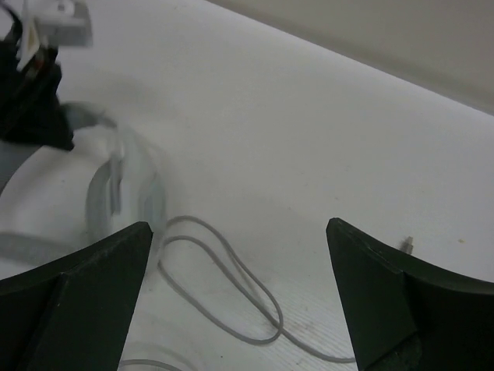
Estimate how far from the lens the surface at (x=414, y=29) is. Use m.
0.505 m.
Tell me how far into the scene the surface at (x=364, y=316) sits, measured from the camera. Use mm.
104 mm.
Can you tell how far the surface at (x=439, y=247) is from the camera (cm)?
37.1 cm.
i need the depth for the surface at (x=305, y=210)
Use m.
0.391 m.
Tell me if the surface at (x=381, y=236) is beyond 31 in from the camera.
No.
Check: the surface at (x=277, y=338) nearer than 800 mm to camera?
Yes.
